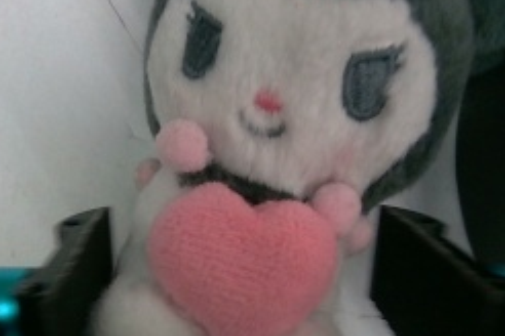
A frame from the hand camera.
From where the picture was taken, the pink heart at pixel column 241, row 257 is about 6.6 cm away.
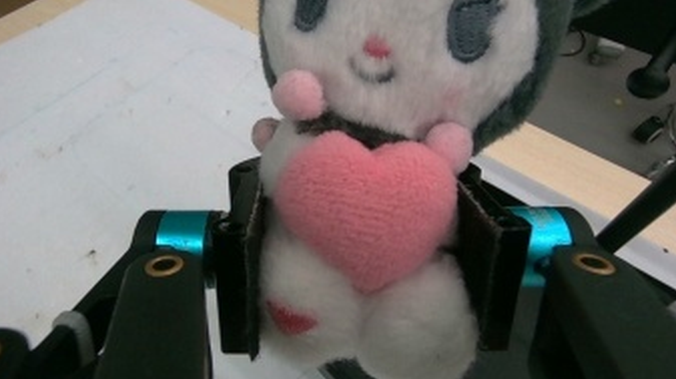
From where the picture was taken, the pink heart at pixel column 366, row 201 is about 7.4 cm away.
